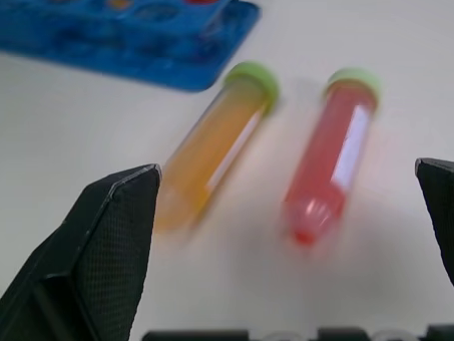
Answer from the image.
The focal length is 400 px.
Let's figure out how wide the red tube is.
~2.7 cm.
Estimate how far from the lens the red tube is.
~19.3 cm.
